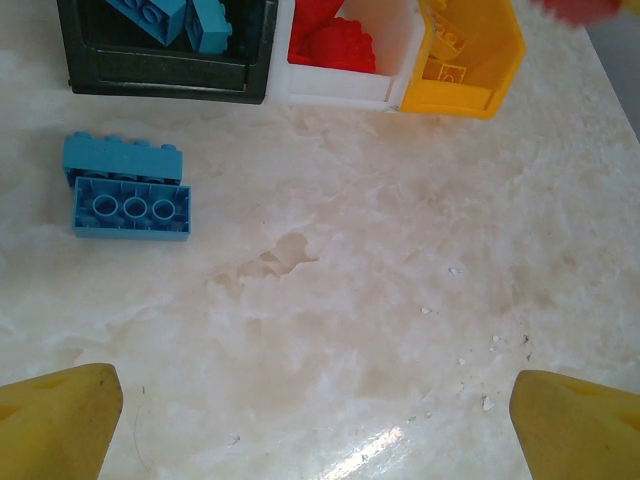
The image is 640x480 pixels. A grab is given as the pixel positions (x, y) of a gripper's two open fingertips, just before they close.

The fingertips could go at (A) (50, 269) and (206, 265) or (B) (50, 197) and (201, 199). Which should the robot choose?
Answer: B

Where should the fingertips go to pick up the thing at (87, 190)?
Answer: [[47, 188], [203, 200]]

